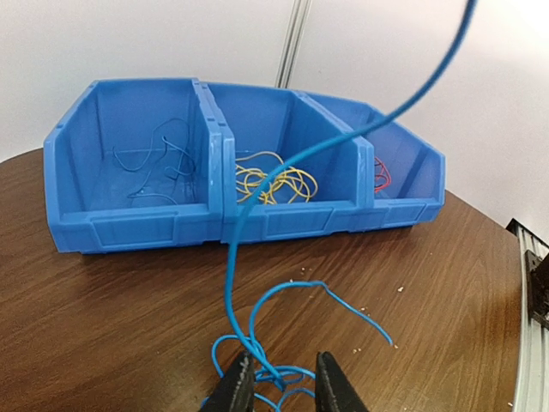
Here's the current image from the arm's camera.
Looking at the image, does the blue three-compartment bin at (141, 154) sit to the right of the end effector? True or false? False.
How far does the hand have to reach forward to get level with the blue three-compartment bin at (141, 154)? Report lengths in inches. 13
